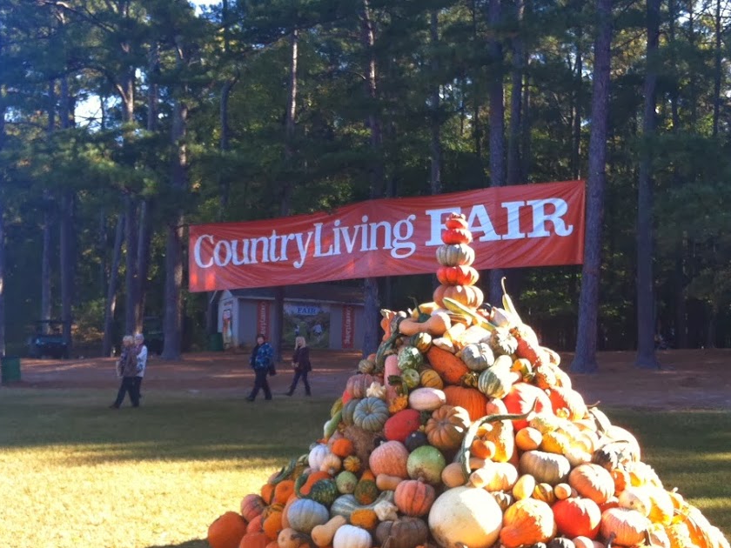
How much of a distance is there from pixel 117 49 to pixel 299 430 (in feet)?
75.9

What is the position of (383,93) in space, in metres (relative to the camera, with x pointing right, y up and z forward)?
(0.59, 6.02, 32.84)

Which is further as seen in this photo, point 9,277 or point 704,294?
point 9,277

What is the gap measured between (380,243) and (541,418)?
66.4 ft

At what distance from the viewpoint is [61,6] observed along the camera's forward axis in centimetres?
3815

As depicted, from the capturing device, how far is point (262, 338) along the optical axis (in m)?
21.7

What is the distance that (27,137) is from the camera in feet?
170

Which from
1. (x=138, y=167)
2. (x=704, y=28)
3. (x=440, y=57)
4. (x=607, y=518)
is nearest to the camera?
(x=607, y=518)

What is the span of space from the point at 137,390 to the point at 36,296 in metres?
43.7

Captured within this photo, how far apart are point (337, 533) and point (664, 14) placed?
32.4m

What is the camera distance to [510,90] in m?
45.0

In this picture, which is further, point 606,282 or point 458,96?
point 606,282

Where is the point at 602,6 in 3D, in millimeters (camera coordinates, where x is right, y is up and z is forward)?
(6556, 7410, 27551)

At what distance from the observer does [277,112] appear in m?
41.6

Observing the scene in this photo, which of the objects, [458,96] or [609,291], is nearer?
[458,96]

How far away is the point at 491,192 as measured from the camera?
2379 centimetres

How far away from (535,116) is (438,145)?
11103 millimetres

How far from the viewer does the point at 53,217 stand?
5502 centimetres

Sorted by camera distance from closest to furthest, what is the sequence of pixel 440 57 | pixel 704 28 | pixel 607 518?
pixel 607 518 → pixel 440 57 → pixel 704 28

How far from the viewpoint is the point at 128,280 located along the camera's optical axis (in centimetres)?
3947

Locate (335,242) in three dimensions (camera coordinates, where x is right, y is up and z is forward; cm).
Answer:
(-83, 87, 2705)

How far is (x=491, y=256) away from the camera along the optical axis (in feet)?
77.5

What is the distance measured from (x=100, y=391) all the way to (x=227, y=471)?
15.2 metres
